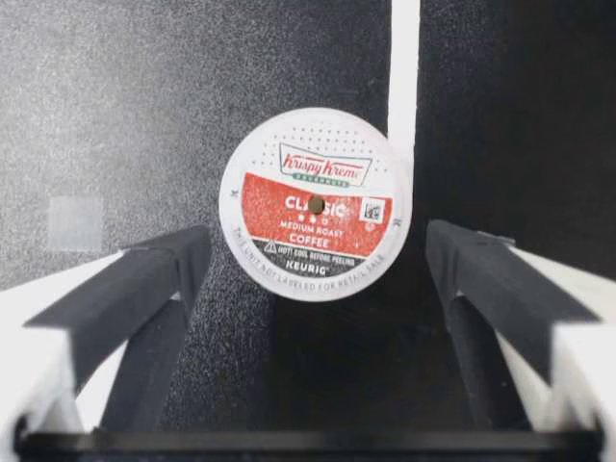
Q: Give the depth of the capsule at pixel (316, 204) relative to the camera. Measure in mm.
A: 163mm
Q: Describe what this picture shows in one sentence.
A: A Krispy Kreme coffee pod with a punctured lid sits on a dark surface between the two fingers of a gripper.
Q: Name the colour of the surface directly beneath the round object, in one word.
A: Black
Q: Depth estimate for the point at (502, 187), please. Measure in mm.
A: 194mm
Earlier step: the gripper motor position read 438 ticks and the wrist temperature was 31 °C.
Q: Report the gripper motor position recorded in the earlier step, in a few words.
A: 438 ticks
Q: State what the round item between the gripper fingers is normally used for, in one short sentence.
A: It is used to brew a single serving of coffee in a machine.
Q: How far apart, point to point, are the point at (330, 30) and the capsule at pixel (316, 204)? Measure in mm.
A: 69mm
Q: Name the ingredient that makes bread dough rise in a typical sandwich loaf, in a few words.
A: Yeast
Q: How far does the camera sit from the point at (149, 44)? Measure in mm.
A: 201mm
